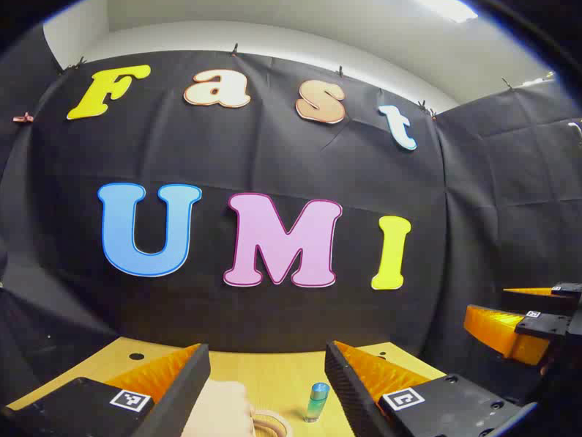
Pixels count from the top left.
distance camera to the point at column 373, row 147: 91 cm
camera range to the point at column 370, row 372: 9 cm
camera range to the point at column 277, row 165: 77 cm
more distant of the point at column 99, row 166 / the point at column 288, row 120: the point at column 288, row 120
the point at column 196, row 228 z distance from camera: 67 cm
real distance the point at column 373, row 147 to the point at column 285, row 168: 42 cm
